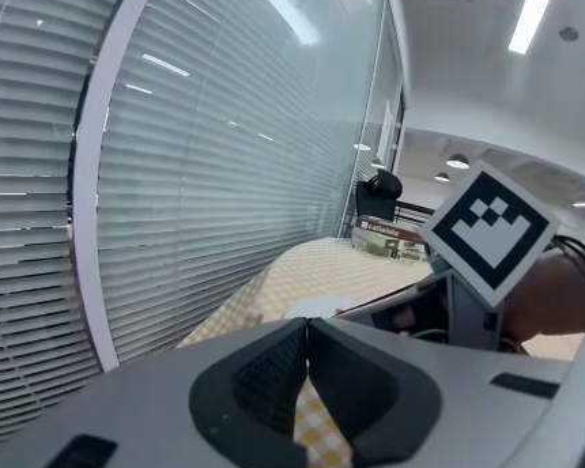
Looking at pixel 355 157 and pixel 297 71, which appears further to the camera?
pixel 355 157

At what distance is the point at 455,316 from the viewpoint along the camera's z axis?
95mm

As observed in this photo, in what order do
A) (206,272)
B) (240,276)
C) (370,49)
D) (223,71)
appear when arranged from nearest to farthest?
1. (223,71)
2. (206,272)
3. (240,276)
4. (370,49)

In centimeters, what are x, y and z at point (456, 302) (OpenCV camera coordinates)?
(9.2, 4.1, 9.6)

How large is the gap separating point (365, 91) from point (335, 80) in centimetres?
39.0

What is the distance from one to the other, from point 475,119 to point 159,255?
369.1cm

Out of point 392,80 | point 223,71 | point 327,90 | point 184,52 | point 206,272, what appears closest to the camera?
point 184,52

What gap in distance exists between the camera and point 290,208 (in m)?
0.687

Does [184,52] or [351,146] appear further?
[351,146]

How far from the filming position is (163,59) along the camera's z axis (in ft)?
0.742

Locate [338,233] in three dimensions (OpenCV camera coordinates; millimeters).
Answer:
(270, -3, 1199)

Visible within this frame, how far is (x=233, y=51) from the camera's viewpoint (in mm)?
312

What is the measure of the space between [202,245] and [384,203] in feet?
4.089

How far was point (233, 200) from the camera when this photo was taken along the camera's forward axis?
1.524ft

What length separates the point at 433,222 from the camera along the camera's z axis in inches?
4.31

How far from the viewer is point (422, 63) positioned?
220.0 centimetres

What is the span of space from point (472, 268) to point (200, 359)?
0.457 feet

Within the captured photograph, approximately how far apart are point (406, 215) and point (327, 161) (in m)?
3.057

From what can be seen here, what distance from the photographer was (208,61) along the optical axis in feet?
0.940

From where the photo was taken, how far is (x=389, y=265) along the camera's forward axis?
537 millimetres

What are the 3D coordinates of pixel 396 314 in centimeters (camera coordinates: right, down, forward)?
(7.4, 5.9, 13.4)

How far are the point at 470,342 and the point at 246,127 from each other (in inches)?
19.44
